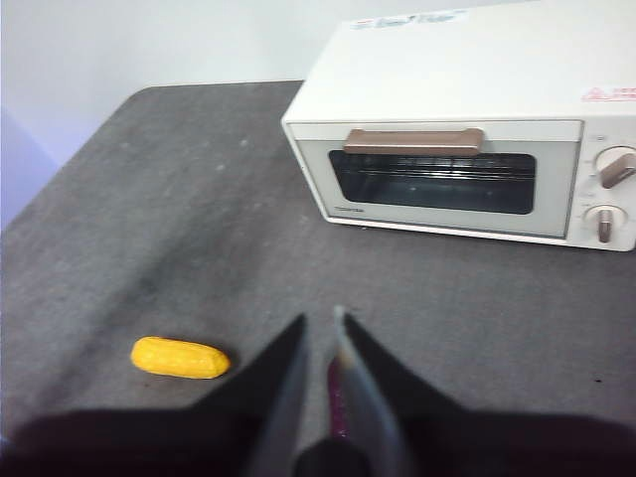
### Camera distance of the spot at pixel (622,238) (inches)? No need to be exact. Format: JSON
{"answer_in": 18}

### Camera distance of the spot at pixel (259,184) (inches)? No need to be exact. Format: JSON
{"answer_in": 30}

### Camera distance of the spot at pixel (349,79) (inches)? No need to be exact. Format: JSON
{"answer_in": 20}

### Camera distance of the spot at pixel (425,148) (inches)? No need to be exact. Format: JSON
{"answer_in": 17}

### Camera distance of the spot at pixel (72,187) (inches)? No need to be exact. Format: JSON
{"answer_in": 36}

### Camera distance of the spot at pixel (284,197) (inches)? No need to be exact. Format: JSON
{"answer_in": 28}

